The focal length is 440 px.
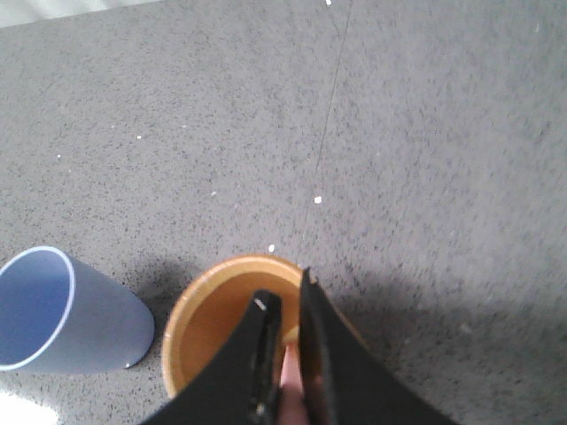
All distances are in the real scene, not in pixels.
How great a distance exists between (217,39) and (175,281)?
0.939 feet

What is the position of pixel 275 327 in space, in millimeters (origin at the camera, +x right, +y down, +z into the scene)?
(-1, 27, 94)

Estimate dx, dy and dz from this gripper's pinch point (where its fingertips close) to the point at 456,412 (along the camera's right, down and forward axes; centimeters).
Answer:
(10.3, 9.4, 14.8)

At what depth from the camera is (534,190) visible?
1.011ft

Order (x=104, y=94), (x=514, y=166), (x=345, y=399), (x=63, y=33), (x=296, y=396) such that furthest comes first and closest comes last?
(x=63, y=33) → (x=104, y=94) → (x=514, y=166) → (x=296, y=396) → (x=345, y=399)

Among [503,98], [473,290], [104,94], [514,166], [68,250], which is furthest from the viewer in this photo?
[104,94]

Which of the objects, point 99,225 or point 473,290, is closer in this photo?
point 473,290

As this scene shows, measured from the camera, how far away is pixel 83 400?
0.352 meters

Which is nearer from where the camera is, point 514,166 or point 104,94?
point 514,166

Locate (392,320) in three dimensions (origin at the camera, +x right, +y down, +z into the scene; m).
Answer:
(0.077, 0.081, 0.301)

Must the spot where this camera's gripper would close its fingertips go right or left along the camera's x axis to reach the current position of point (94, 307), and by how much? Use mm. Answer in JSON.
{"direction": "left", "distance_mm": 121}

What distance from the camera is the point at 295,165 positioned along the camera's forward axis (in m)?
0.387

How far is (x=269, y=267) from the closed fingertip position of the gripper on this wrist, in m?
0.093

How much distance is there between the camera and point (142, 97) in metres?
0.502

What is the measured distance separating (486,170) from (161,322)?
0.924ft

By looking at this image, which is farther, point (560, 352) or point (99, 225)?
point (99, 225)

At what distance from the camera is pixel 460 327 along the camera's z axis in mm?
284

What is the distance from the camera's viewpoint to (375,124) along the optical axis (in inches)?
14.88

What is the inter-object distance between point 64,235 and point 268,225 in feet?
0.728

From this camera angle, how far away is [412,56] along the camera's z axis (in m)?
0.398

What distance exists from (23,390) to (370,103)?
1.280 ft

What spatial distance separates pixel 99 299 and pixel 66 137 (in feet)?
0.980

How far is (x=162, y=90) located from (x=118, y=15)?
184 millimetres

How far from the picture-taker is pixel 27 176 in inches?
19.95

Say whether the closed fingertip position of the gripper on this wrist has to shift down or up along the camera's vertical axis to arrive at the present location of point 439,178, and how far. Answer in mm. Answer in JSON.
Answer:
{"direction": "up", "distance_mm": 50}

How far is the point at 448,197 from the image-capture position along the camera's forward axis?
32.7 cm

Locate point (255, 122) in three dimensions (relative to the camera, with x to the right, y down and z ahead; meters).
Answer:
(-0.025, -0.078, 0.426)
